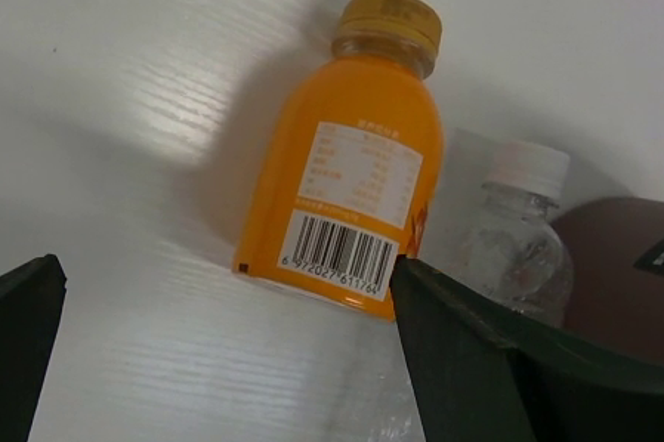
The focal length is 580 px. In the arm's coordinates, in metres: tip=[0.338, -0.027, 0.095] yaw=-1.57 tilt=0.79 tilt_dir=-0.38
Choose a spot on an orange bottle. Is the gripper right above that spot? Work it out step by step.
Orange bottle: pixel (349, 176)
Spot straight below the gripper: (153, 212)
Error right in the image ≈ 0.051 m
Error up in the image ≈ 0.019 m
Image right, in the arm's axes = (cos(yaw), sin(yaw)) = (cos(-1.57), sin(-1.57)) = (0.001, -1.000)
Image up, in the arm's axes = (-sin(yaw), cos(yaw)) = (1.000, 0.001)
Move = error right × image right + error up × image up = 0.051 × (0.001, -1.000) + 0.019 × (1.000, 0.001) = (0.019, -0.051) m
Target = tip + move = (0.338, -0.027) + (0.019, -0.051) = (0.357, -0.078) m
Length of the move = √(0.019² + (-0.051)²) = 0.054 m
Lined up (within 0.02 m)? 0.054 ≥ 0.02, so no
